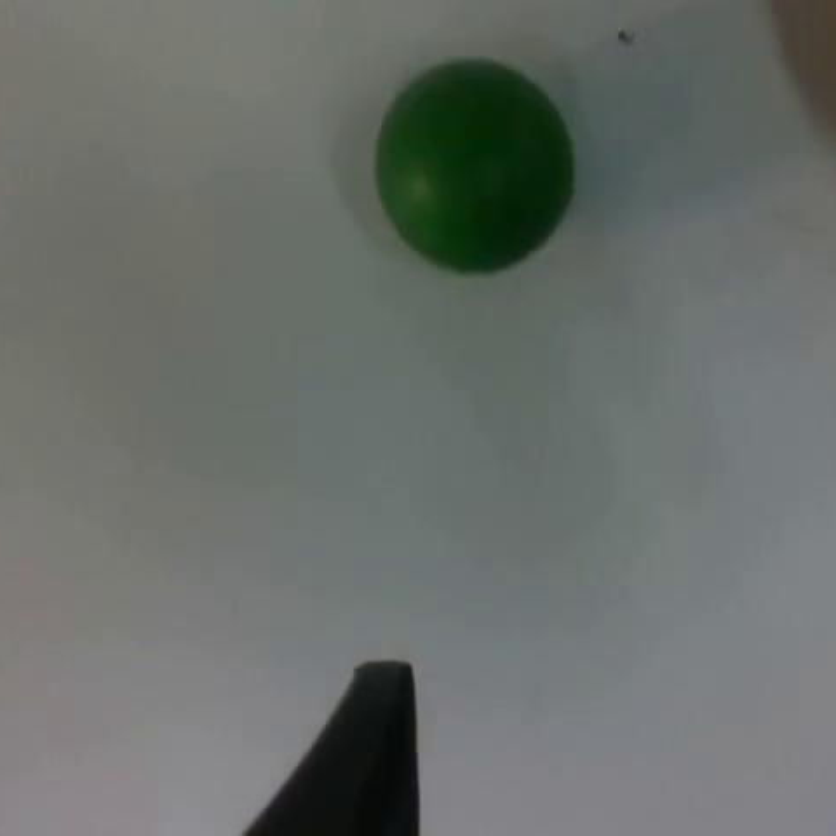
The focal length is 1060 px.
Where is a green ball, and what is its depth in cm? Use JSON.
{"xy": [478, 166], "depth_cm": 21.3}
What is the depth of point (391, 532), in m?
0.256
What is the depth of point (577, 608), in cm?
25.8
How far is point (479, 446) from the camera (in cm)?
25.6
